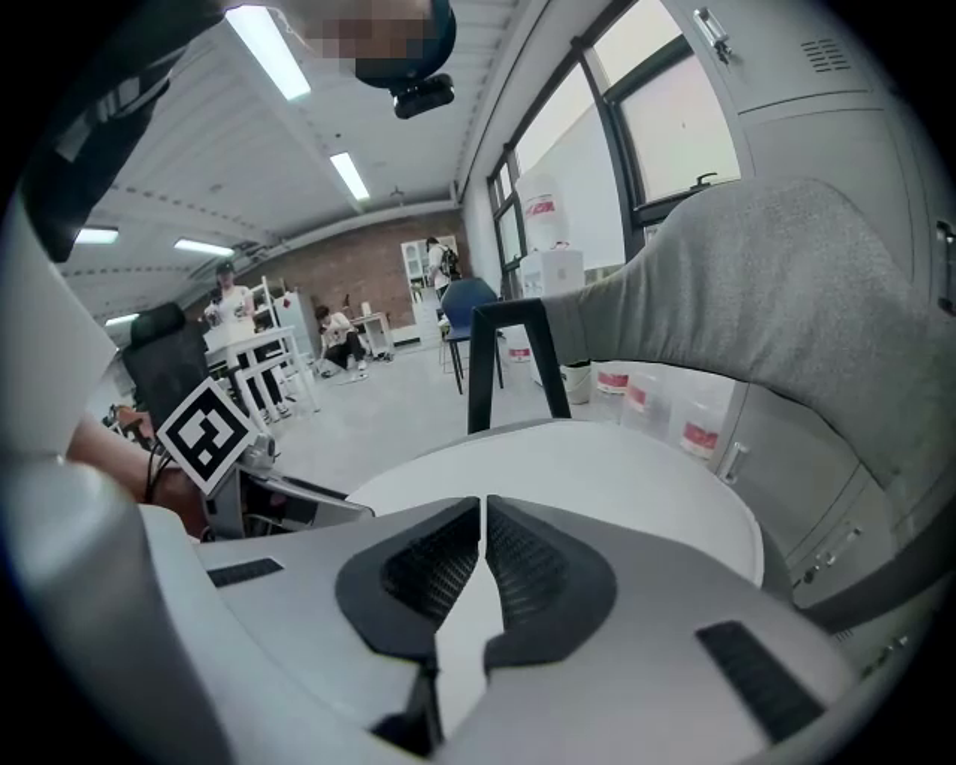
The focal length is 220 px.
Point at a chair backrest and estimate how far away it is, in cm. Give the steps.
Pixel: (463, 296)
Edge pixels: (447, 317), (484, 282)
Size in pixels = sqrt((484 - 447)^2 + (317 - 282)^2) = 51 px
Physical size: about 42.9 cm
Depth = focal length * physical size / size in pixels = 220 * 42.9 / 51 = 185.1 cm
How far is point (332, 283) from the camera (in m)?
3.74
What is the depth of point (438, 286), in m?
3.54
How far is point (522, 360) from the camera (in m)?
1.69
